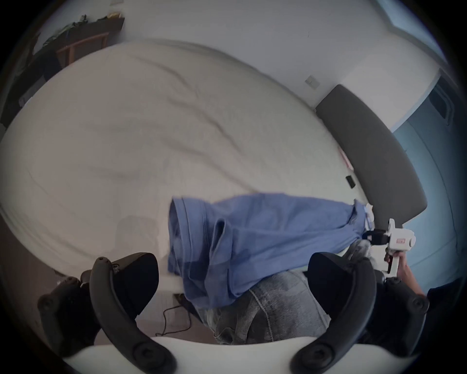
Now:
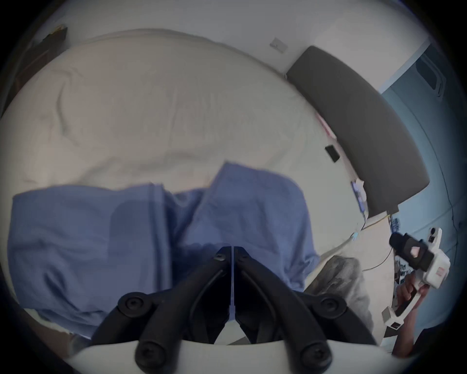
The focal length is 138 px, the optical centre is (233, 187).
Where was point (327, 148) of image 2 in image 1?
[347, 177]
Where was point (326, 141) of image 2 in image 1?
[346, 172]
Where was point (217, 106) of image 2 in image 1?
[296, 145]
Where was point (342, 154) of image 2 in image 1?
[357, 183]
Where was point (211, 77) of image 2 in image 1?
[283, 119]
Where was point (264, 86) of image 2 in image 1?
[307, 125]
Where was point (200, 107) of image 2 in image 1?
[290, 145]
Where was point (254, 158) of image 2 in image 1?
[316, 179]
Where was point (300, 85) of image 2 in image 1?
[326, 120]
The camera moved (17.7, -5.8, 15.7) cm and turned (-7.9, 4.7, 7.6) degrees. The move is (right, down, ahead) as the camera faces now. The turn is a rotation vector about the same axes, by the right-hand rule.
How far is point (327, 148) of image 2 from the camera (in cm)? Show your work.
Same point in image 1: (347, 177)
Lens distortion: too large to triangulate
Depth by eye ≈ 50.1 cm
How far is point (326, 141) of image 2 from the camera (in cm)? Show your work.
Same point in image 1: (346, 172)
Lens distortion: too large to triangulate
Depth by eye ≈ 56.3 cm
